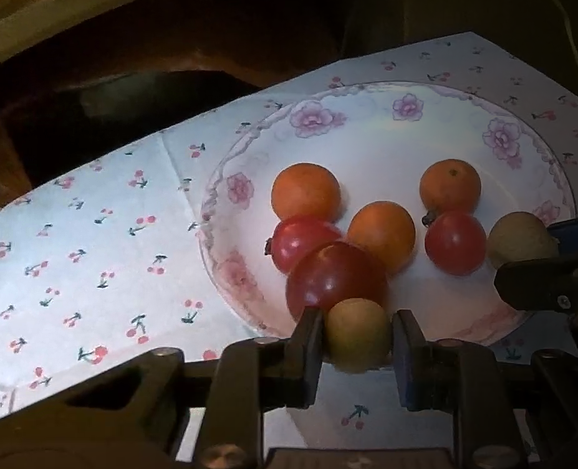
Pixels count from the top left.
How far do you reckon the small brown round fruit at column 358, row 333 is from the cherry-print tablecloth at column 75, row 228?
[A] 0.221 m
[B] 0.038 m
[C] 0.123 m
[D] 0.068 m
A
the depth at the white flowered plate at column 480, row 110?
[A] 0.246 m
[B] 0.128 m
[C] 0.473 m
A
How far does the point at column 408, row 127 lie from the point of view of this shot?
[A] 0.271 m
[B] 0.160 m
A
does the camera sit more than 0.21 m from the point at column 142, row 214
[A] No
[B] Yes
B
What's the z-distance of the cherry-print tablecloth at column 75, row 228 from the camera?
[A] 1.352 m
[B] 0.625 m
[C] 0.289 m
C
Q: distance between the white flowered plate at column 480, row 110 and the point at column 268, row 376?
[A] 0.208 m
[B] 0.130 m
A
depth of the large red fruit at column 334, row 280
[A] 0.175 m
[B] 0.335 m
A
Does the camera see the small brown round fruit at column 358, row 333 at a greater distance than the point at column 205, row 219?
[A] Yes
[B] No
B
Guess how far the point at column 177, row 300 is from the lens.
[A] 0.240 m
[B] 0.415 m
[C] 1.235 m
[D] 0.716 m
A
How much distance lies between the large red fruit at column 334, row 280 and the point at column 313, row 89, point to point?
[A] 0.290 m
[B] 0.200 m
B
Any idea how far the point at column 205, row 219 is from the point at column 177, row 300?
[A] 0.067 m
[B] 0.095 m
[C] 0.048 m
C
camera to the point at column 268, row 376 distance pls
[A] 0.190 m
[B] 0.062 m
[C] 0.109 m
C
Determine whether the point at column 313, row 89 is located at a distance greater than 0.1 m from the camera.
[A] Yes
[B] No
A
